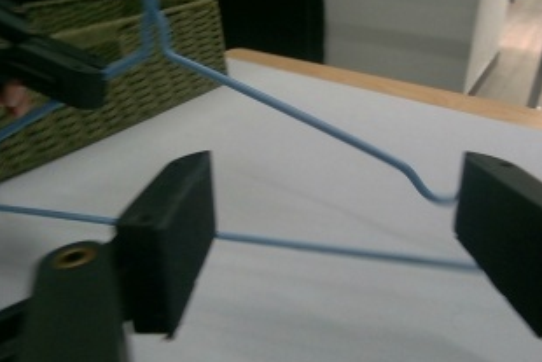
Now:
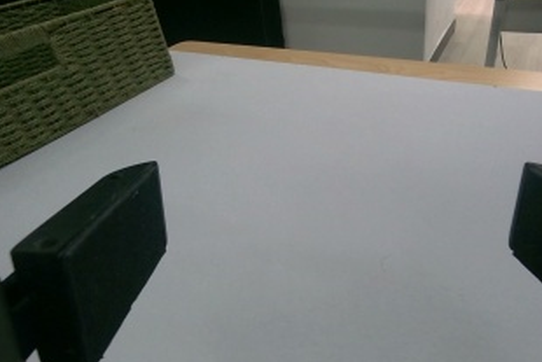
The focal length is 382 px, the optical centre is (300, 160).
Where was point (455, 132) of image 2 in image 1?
hidden
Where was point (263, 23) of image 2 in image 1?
[307, 36]
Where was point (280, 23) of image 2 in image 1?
[322, 37]
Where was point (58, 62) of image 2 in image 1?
[123, 60]
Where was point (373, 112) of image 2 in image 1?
[433, 148]
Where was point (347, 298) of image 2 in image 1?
[410, 351]
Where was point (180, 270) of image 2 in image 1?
[233, 293]
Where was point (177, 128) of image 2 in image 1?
[230, 139]
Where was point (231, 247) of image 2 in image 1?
[286, 276]
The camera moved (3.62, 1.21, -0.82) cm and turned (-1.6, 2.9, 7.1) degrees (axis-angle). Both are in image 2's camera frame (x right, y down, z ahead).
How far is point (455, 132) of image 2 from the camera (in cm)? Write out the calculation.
Match in image 1: hidden, so can't triangulate
Depth: about 36.0 cm
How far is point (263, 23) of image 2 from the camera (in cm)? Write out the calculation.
Match in image 1: (307, 36)
Lens distortion: small
Corrected for the turn = (307, 36) rotated by (1.6, -2.9, -7.1) degrees = (271, 25)
Parallax in x = 271 - 263 = 8 px, too small to triangulate
Depth: about 164.1 cm
